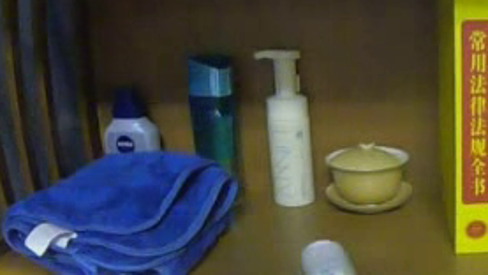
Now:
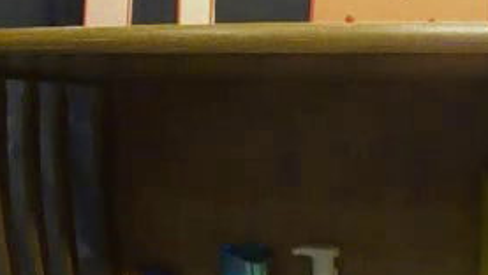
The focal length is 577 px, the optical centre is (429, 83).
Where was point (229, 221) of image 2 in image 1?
[197, 38]
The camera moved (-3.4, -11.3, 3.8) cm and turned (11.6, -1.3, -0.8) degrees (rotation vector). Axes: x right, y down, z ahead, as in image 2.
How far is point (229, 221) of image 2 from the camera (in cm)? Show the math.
Match in image 1: (197, 38)
Lens distortion: too large to triangulate
Depth by eye ~ 60.5 cm
